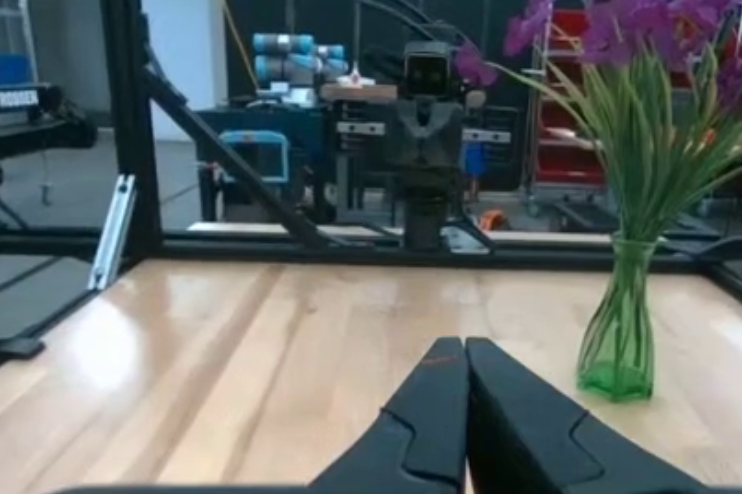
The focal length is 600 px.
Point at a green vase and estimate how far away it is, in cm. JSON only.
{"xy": [617, 338], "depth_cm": 46.6}
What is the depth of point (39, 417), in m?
0.421
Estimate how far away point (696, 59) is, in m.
0.380
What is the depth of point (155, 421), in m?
0.421
